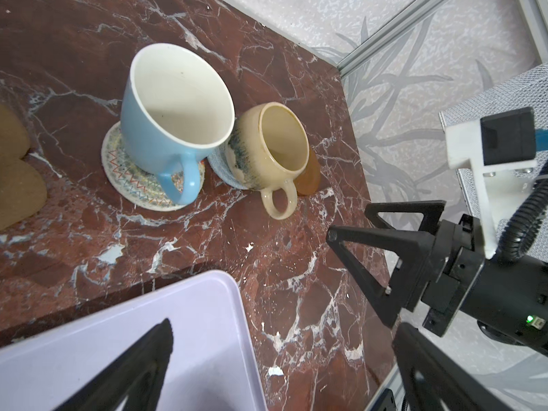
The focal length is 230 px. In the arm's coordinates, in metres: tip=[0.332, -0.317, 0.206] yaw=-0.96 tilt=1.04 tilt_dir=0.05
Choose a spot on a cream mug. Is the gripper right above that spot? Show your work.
Cream mug: pixel (266, 149)
Going straight down, the gripper lands at: (148, 313)
Offset right in the picture ~ 0.067 m
Offset up in the picture ~ 0.158 m
Picture right, in the arm's axes = (cos(yaw), sin(yaw)) = (cos(-0.96), sin(-0.96)) = (0.574, -0.819)
Picture up, in the arm's axes = (-sin(yaw), cos(yaw)) = (0.819, 0.574)
Move = offset right * picture right + offset up * picture up = 0.067 * (0.574, -0.819) + 0.158 * (0.819, 0.574) = (0.168, 0.036) m
New position = tip + move = (0.332, -0.317) + (0.168, 0.036) = (0.500, -0.281) m
Length of the move = sqrt(0.168**2 + 0.036**2) = 0.172 m
Lined up (within 0.02 m)? 0.172 >= 0.02, so no
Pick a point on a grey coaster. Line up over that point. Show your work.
Grey coaster: pixel (218, 163)
Going straight down, the gripper lands at: (148, 313)
Offset right in the picture ~ 0.055 m
Offset up in the picture ~ 0.174 m
Picture right, in the arm's axes = (cos(yaw), sin(yaw)) = (cos(-0.96), sin(-0.96)) = (0.574, -0.819)
Picture up, in the arm's axes = (-sin(yaw), cos(yaw)) = (0.819, 0.574)
Move = offset right * picture right + offset up * picture up = 0.055 * (0.574, -0.819) + 0.174 * (0.819, 0.574) = (0.174, 0.055) m
New position = tip + move = (0.332, -0.317) + (0.174, 0.055) = (0.506, -0.262) m
Length of the move = sqrt(0.174**2 + 0.055**2) = 0.182 m
Lined up already (within 0.02 m)? 0.182 >= 0.02, so no
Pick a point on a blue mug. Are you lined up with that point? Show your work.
Blue mug: pixel (177, 104)
Going straight down, the gripper lands at: (148, 313)
Offset right in the picture ~ -0.019 m (measured in the arm's xy plane; from this camera angle, the point appears right of the landing spot)
Offset up in the picture ~ 0.192 m
Picture right, in the arm's axes = (cos(yaw), sin(yaw)) = (cos(-0.96), sin(-0.96)) = (0.574, -0.819)
Picture up, in the arm's axes = (-sin(yaw), cos(yaw)) = (0.819, 0.574)
Move = offset right * picture right + offset up * picture up = -0.019 * (0.574, -0.819) + 0.192 * (0.819, 0.574) = (0.146, 0.126) m
New position = tip + move = (0.332, -0.317) + (0.146, 0.126) = (0.478, -0.191) m
Length of the move = sqrt(0.146**2 + 0.126**2) = 0.193 m
Lined up (within 0.02 m)? 0.193 >= 0.02, so no
